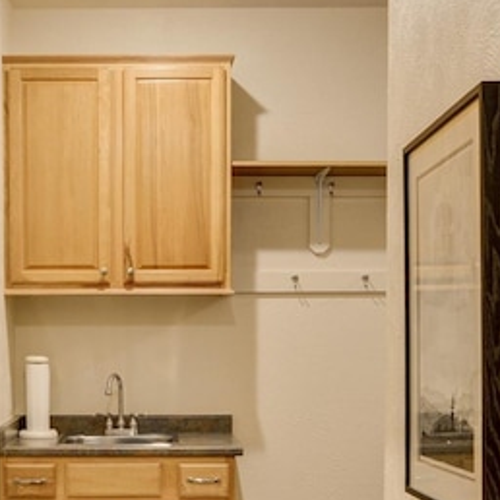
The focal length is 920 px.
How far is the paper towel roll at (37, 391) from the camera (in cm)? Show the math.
Edge pixels: (38, 356), (37, 436)
Actual span ≈ 34.7 cm
Span in pixels = √((38 − 37)² + (436 − 356)²) = 80 px
Depth = focal length × actual span ÷ span in pixels = 920 × 34.7 ÷ 80 = 399.1 cm
